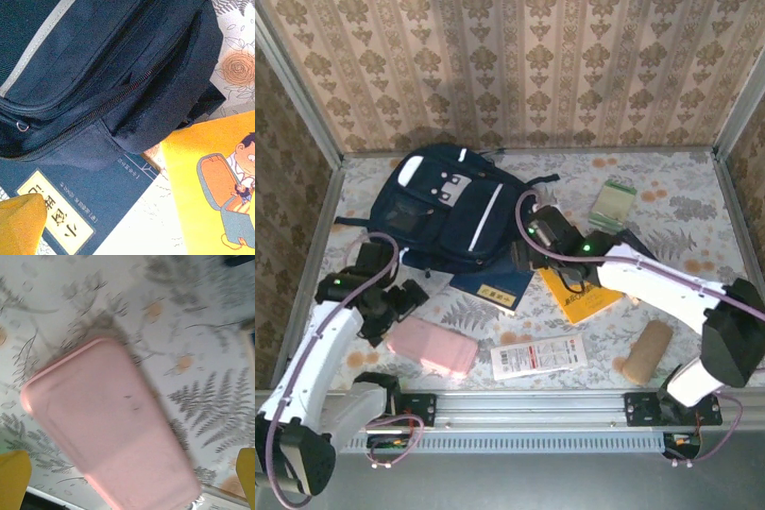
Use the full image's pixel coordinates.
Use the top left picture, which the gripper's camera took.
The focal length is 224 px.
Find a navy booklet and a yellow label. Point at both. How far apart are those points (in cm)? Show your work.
Navy booklet: pixel (92, 192), depth: about 23.3 cm
Yellow label: pixel (67, 212), depth: about 22.9 cm
Offset in the image plane: about 3.3 cm
Depth offset = 23.3 - 22.9 = 0.4 cm
Distance = sqrt(offset in the image plane^2 + depth offset^2) = sqrt(3.3^2 + 0.4^2) = 3.3 cm
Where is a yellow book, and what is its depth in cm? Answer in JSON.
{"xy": [246, 152], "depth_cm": 22.2}
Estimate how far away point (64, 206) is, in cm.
23.2
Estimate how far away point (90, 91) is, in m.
0.21
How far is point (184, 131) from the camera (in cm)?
23.5
